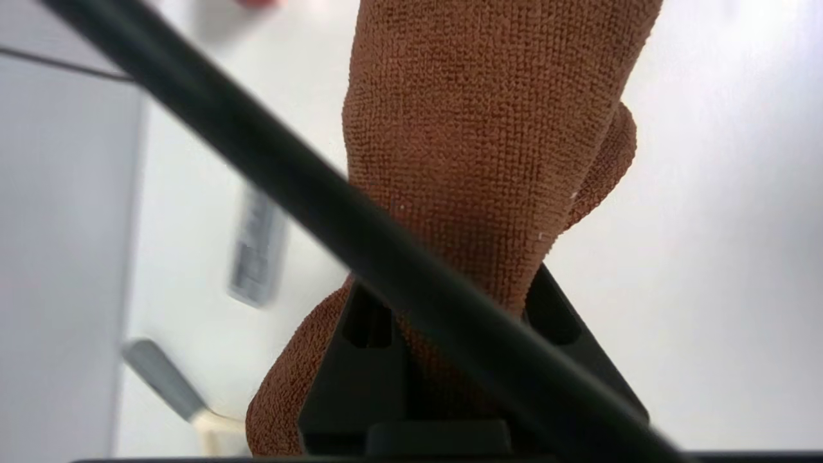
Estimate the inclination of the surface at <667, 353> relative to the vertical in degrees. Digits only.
90

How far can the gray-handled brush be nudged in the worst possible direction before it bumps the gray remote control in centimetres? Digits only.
10.0

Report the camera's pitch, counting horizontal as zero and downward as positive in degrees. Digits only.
70

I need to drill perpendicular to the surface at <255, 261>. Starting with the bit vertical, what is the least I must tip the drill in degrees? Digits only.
5

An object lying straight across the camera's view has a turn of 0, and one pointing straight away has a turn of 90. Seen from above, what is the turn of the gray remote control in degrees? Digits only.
75

